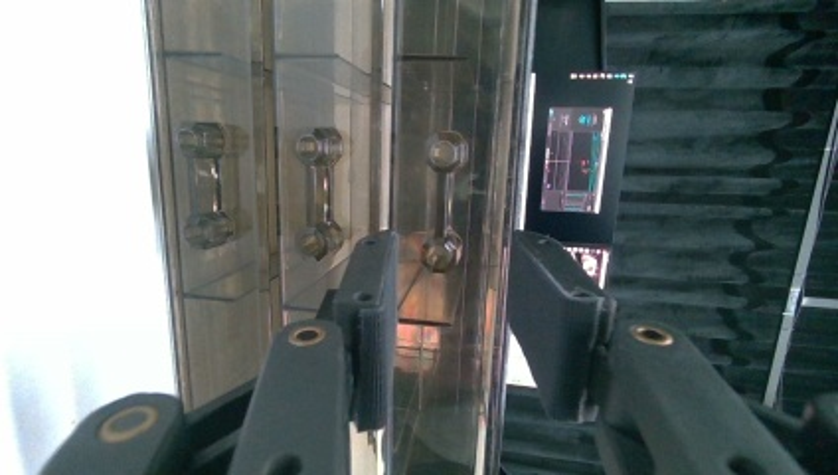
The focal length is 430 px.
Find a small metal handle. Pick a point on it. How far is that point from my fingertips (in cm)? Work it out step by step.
Where the fingertips would meet: at (452, 262), depth ≈ 11.2 cm
Small metal handle: at (319, 143), depth ≈ 9.2 cm
Forward = object depth − fingertip depth = 9.2 − 11.2 = -2.0 cm
Right of the fingertips ≈ -3.0 cm
Down from the fingertips ≈ -2.7 cm
Distance = √(forward² + right² + down²) = √((-2.0)² + (-3.0)² + (-2.7)²) = 4.5 cm
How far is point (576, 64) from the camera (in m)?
1.655
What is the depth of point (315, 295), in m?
0.105
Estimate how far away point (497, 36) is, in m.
0.086
